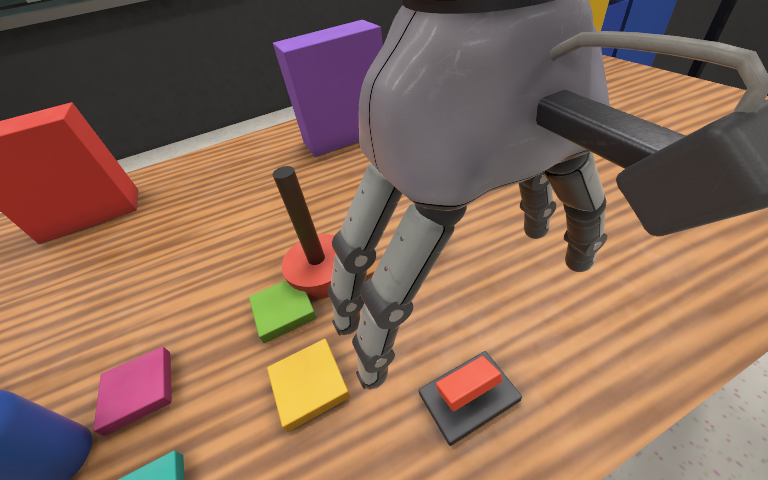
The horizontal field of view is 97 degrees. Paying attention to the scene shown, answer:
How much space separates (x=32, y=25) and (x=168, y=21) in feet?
2.358

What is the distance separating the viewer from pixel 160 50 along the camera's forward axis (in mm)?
2363

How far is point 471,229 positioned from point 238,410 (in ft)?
1.329

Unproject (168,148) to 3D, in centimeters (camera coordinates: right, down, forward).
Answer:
(-167.7, -71.2, 267.1)

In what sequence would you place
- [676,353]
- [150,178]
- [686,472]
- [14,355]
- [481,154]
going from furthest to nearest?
[686,472], [150,178], [14,355], [676,353], [481,154]

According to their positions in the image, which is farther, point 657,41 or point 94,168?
point 94,168

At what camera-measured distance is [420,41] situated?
3.88 inches

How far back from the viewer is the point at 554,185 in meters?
0.155

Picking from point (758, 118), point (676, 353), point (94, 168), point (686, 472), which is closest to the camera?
point (758, 118)

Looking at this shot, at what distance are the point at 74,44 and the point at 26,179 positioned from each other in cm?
233.4

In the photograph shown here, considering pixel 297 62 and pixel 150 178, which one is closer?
pixel 297 62

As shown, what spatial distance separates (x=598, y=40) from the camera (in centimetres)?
8.1

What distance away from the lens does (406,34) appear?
10.3 cm

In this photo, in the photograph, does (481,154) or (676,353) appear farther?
(676,353)

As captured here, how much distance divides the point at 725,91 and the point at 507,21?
3.385ft

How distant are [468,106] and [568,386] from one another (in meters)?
0.370

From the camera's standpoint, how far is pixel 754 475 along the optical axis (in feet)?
2.844

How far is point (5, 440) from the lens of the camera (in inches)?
11.83

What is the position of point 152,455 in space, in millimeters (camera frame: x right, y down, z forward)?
(-247, 230, 366)

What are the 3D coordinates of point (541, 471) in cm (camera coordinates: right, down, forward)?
(14.5, 21.3, 31.5)

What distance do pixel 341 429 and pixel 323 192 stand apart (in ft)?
1.433

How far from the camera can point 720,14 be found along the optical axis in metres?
1.162

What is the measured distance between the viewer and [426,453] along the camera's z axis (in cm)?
33.7
